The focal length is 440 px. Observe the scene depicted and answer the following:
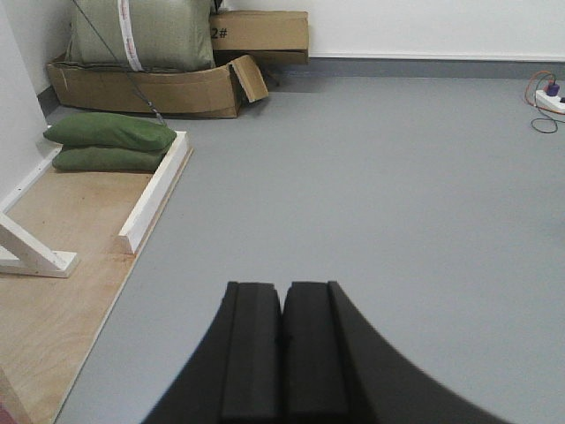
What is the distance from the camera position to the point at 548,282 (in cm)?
130.4

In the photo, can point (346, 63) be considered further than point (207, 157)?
Yes

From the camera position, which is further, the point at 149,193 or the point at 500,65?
the point at 500,65

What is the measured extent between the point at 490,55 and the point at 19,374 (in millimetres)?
2542

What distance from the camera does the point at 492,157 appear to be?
1.846 m

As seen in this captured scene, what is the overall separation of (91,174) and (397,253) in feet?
4.007

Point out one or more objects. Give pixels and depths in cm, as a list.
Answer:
- grey floor [397,204]: 160.9 cm

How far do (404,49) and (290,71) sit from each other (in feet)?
2.152

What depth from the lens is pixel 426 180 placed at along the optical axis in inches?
67.97

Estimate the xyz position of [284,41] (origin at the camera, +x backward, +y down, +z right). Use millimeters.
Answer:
(-2180, -778, 13)

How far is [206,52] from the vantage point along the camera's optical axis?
78.58 inches

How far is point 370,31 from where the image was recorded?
240.9cm

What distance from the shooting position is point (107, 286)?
1297 millimetres

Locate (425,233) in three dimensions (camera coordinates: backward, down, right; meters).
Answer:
(-1.481, 0.121, 0.481)

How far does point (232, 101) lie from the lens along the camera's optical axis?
6.962 feet

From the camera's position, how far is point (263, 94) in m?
2.237

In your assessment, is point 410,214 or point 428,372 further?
point 410,214

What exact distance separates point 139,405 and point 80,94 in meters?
1.657
